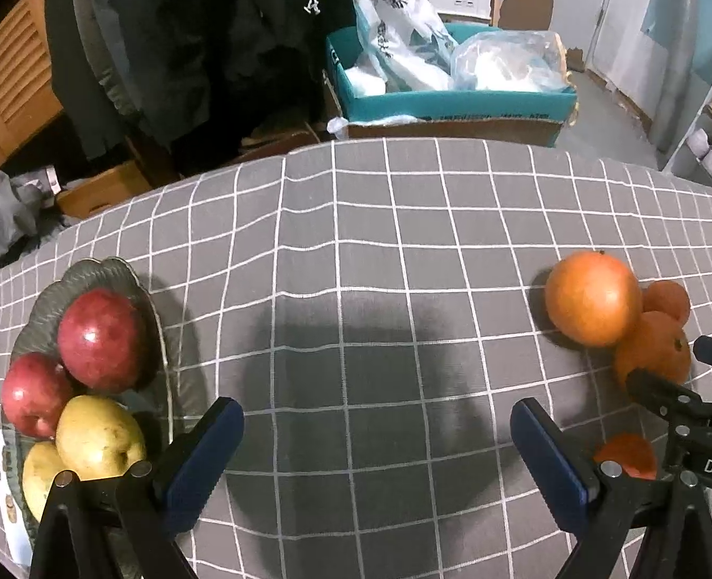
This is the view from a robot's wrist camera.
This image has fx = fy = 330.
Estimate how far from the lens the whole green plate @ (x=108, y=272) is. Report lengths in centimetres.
17.5 cm
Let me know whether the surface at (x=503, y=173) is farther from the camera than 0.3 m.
nope
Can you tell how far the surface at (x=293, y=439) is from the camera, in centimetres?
14.3 cm
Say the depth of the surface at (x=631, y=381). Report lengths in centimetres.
12.4 cm
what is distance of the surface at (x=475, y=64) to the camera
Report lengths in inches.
14.2 in
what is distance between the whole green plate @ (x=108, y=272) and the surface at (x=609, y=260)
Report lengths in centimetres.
31.6 cm
